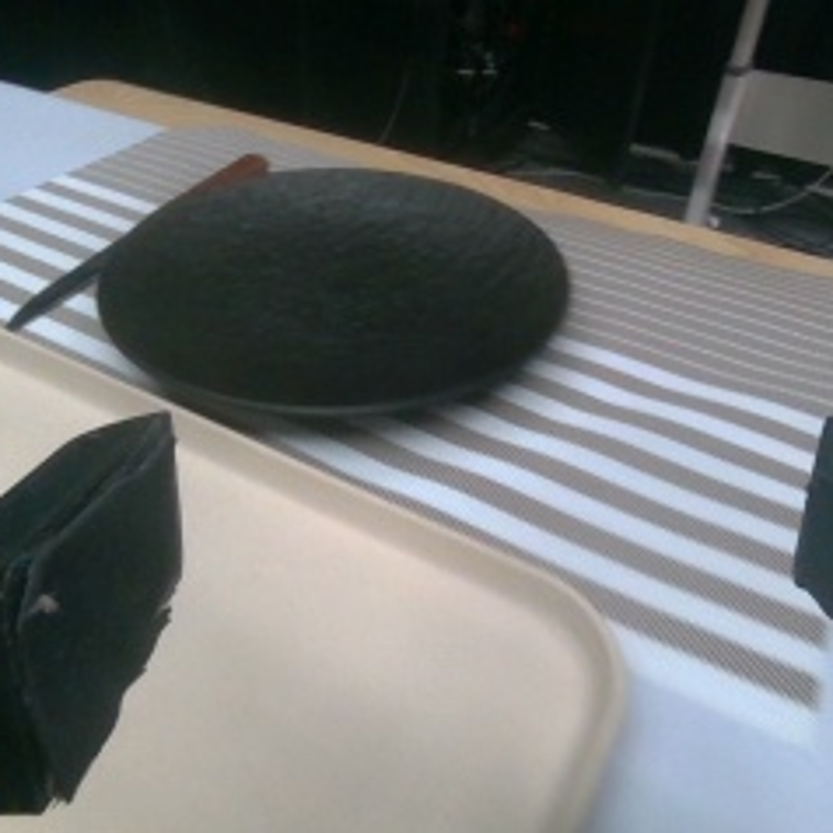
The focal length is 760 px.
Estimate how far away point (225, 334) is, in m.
0.323
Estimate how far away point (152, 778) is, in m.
0.189
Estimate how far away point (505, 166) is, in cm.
205.1
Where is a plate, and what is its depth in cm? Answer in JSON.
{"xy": [330, 288], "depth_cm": 35.9}
